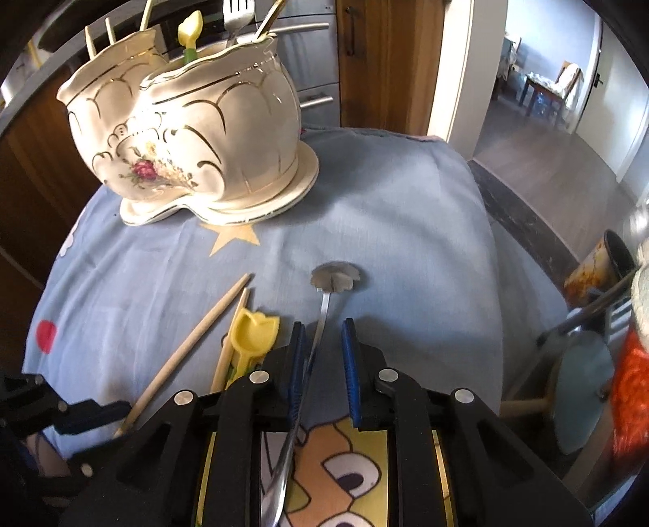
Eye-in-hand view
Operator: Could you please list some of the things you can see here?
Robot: I can see a ceramic utensil holder, a metal spoon, wooden sticks, a small plastic utensil, a cloth and black gripper jaws.
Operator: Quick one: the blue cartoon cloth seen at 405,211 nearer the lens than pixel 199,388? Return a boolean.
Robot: false
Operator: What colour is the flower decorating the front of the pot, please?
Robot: The flower is pinkish red.
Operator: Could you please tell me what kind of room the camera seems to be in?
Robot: A home kitchen
